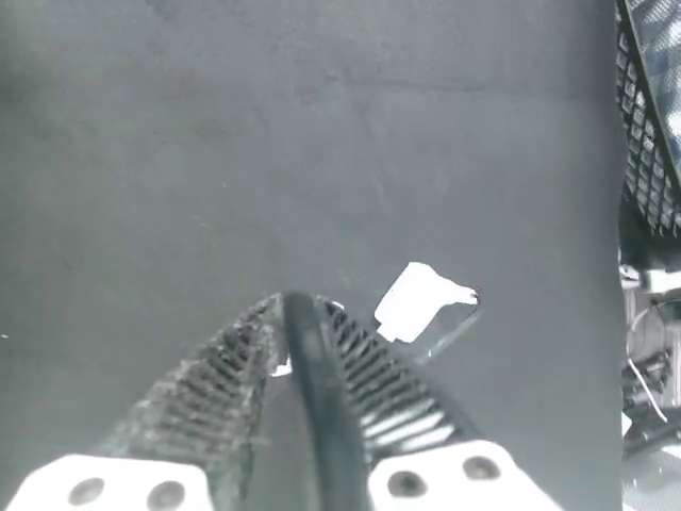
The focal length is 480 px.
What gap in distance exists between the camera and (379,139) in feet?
1.097

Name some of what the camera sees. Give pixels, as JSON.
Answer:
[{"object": "thin black cable", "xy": [320, 427]}]

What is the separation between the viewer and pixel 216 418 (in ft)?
0.296

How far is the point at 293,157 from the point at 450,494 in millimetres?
261

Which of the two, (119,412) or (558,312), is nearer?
(119,412)

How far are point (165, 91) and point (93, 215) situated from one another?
8.2 cm

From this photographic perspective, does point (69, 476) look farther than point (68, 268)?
No

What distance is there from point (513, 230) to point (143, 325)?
0.911 feet

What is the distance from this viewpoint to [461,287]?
0.364m

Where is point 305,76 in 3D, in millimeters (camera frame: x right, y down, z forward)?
(-18, -111, 313)

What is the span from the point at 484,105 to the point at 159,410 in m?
0.344

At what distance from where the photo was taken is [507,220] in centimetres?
38.0

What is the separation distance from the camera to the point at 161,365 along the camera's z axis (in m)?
0.283

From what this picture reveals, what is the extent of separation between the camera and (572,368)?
16.13 inches

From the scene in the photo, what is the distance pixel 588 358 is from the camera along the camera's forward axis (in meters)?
0.417

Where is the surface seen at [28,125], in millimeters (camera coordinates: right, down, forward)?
(-161, -65, 255)

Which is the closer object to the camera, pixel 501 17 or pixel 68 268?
pixel 68 268

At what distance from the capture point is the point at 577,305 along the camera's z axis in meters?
0.410
